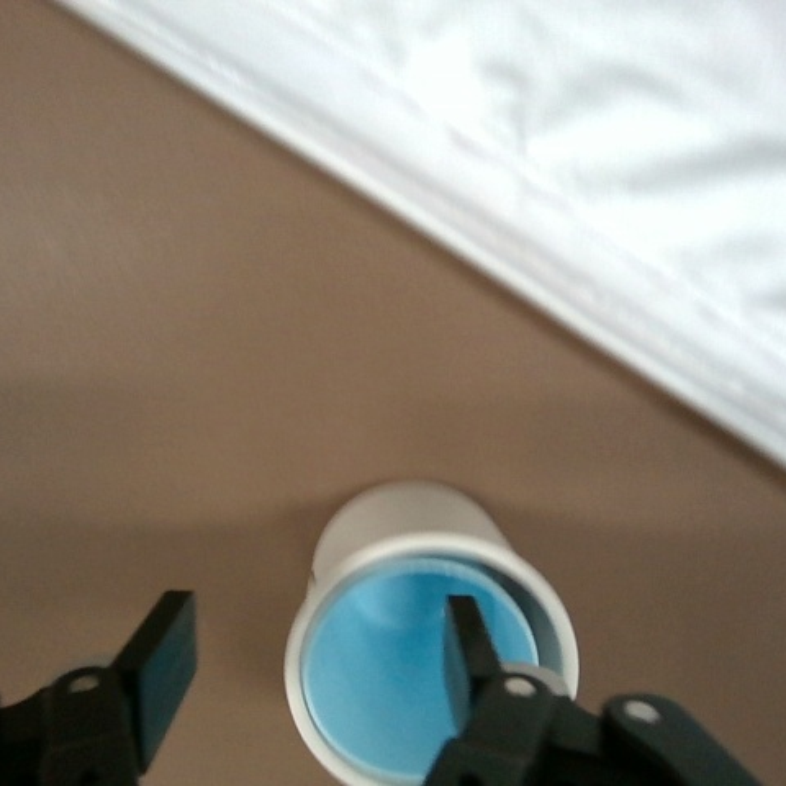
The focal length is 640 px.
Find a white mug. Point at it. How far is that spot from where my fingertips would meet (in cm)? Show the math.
Where the fingertips would meet: pixel (319, 639), depth ≈ 16.4 cm
White mug: pixel (406, 534), depth ≈ 19.9 cm
Forward = object depth − fingertip depth = 19.9 − 16.4 = 3.5 cm
Right of the fingertips ≈ 2.5 cm
Down from the fingertips ≈ -2.0 cm
Distance = √(forward² + right² + down²) = √(3.5² + 2.5² + (-2.0)²) = 4.7 cm
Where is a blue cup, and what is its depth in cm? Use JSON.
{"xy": [397, 670], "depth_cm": 25.0}
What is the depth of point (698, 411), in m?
0.277
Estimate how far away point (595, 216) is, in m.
0.264
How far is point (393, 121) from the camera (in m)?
0.258
